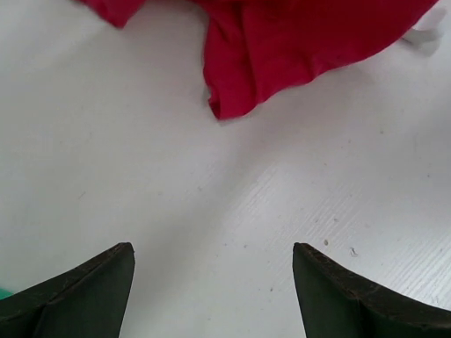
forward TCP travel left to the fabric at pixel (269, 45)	277 millimeters
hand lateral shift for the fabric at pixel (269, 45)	54 millimeters right
